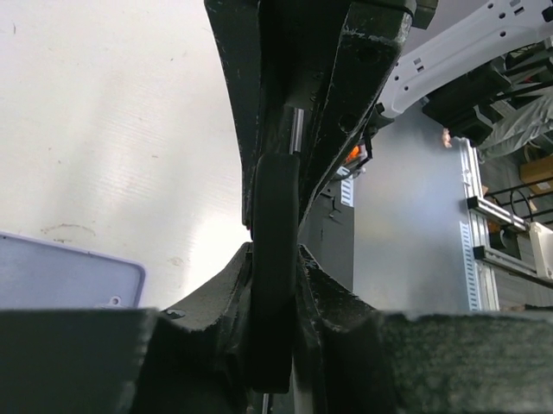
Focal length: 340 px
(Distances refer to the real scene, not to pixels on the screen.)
Input: What is the distance between the point at (77, 300) and the point at (257, 77), measured point to point?
Output: 296 millimeters
Input: Please tell me the depth of the point at (473, 55) as seen from the camera.
Output: 388 millimeters
Input: Depth reading at the point at (528, 305)?
Output: 920 millimeters
